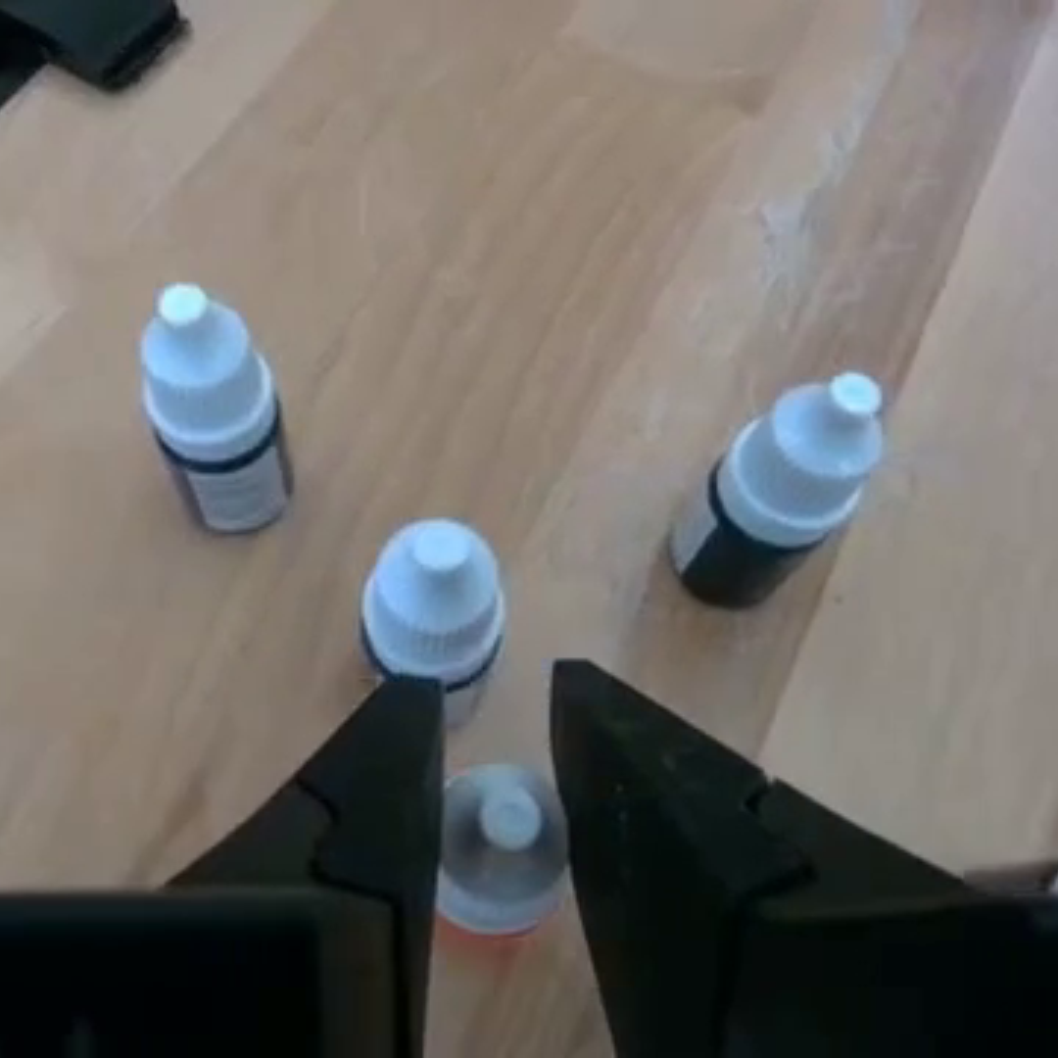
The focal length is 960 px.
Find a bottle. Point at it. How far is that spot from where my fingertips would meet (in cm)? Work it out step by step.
Where the fingertips would meet: pixel (498, 695), depth ≈ 10.9 cm
Bottle: pixel (213, 409), depth ≈ 12.6 cm
Ahead = object depth - fingertip depth = 12.6 - 10.9 = 1.7 cm
Right of the fingertips ≈ -3.6 cm
Down from the fingertips ≈ -3.5 cm
Distance = √(ahead² + right² + down²) = √(1.7² + (-3.6)² + (-3.5)²) = 5.3 cm
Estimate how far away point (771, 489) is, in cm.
12.4
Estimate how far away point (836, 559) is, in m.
0.157
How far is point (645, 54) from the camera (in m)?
0.206
